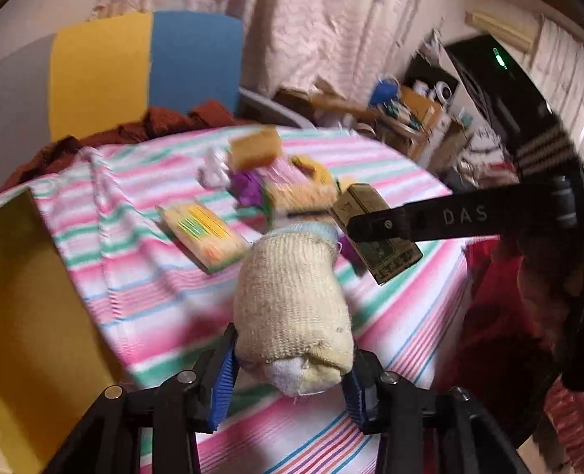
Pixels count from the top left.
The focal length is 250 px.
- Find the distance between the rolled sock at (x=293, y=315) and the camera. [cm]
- about 9 cm
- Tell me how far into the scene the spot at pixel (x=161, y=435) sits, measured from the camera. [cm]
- about 4 cm
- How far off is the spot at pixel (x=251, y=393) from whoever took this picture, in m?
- about 0.15 m
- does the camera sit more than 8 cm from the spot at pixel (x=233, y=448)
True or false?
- true
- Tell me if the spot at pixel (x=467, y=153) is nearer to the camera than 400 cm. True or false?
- true
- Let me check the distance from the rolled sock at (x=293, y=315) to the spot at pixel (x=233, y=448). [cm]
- about 11 cm
